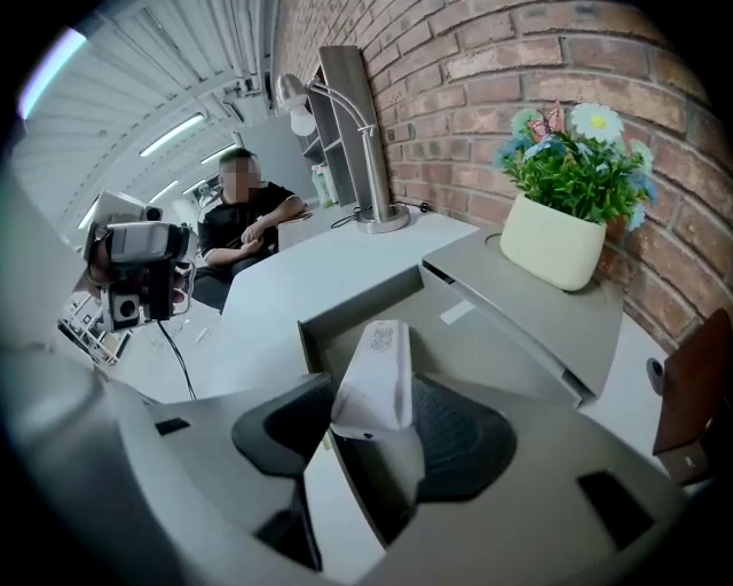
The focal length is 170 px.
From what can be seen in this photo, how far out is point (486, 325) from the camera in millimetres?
159

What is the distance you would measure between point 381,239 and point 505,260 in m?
0.266

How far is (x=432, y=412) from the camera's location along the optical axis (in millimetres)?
70

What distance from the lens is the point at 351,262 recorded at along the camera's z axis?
1.143ft

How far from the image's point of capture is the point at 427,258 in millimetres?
226

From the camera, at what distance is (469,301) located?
6.82 inches

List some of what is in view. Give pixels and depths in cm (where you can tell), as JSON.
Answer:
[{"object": "remote", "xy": [379, 373]}, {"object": "person", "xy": [246, 222], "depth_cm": 84.6}]

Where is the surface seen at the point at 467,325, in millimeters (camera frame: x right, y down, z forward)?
(111, 39, 181)

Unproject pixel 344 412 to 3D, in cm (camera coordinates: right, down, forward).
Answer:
(-1.5, 6.9, 8.7)

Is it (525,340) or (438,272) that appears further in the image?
(438,272)

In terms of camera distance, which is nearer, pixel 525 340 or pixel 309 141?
pixel 525 340

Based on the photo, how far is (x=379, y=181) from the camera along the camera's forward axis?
0.390m

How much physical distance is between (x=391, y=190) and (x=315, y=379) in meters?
0.688

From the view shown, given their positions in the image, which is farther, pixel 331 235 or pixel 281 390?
pixel 331 235

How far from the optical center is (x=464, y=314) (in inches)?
7.27

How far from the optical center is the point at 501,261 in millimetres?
189

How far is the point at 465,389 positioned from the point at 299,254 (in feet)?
1.509

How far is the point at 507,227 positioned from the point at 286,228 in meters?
0.822
